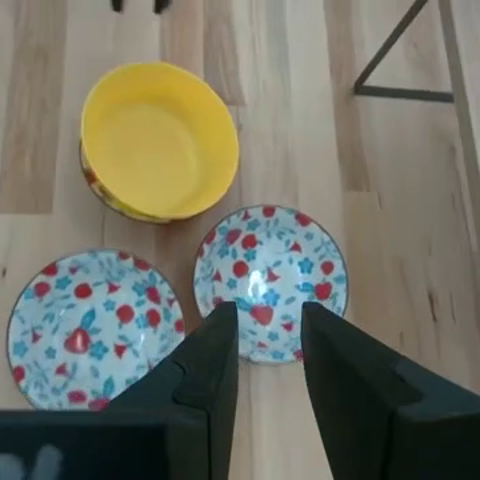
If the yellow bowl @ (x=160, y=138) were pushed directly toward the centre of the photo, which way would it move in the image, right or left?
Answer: right
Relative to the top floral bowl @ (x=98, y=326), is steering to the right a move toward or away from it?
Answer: away from
